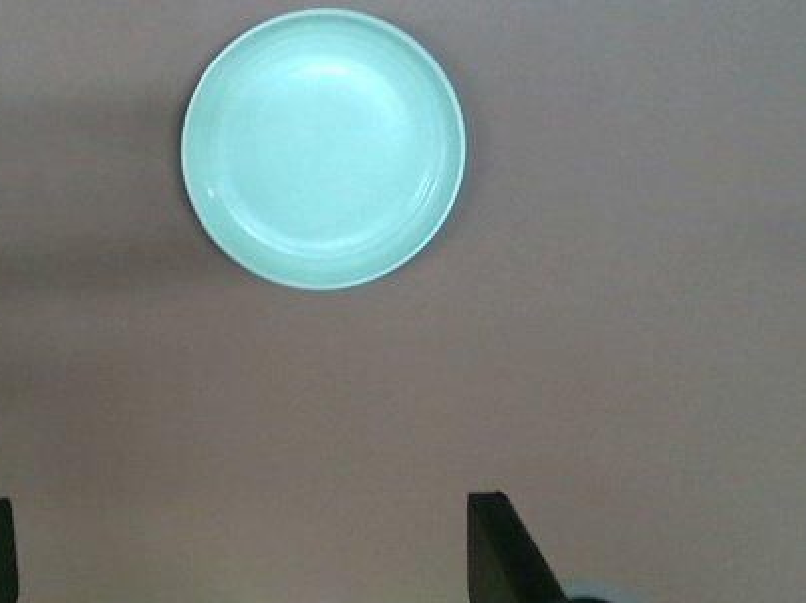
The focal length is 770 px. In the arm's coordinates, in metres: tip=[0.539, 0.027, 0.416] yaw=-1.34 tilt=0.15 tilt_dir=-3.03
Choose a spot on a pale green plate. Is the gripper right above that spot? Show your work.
Pale green plate: pixel (324, 149)
Going straight down, the gripper lands at: (294, 140)
Offset right in the image ≈ 0.022 m
Offset up in the image ≈ -0.007 m
Image right, in the arm's axes = (cos(yaw), sin(yaw)) = (cos(-1.34), sin(-1.34)) = (0.229, -0.973)
Image up, in the arm's axes = (-sin(yaw), cos(yaw)) = (0.973, 0.229)
Move = offset right · image right + offset up · image up = 0.022 · (0.229, -0.973) + (-0.007) · (0.973, 0.229) = (-0.002, -0.023) m
Target = tip + move = (0.539, 0.027) + (-0.002, -0.023) = (0.537, 0.004) m
Distance to move = √((-0.002)² + (-0.023)²) = 0.023 m
Lined up (within 0.02 m)? 0.023 ≥ 0.02, so no
